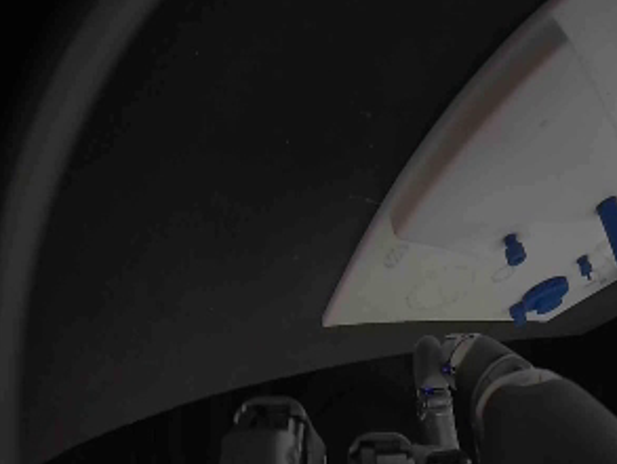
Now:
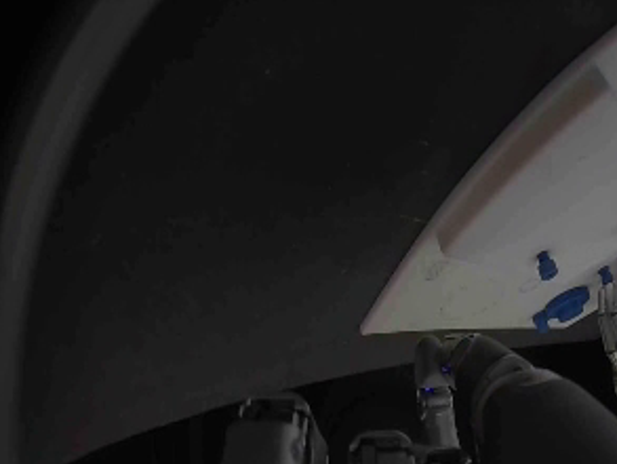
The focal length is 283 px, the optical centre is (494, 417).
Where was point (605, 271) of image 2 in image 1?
[584, 260]
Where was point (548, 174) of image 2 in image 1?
[505, 143]
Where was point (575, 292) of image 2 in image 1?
[554, 282]
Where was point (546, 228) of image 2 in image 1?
[510, 207]
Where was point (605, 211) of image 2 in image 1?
[576, 190]
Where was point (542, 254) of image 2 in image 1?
[509, 237]
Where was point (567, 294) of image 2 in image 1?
[545, 284]
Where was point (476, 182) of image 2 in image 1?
[428, 156]
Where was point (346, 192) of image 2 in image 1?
[290, 173]
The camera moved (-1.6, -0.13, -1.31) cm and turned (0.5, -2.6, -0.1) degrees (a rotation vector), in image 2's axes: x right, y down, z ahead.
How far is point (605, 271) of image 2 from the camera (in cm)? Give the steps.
Same point in image 1: (584, 260)
Lens distortion: too large to triangulate
Depth: about 28.9 cm
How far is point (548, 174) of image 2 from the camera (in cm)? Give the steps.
Same point in image 1: (505, 143)
Lens distortion: too large to triangulate
Depth: about 11.2 cm
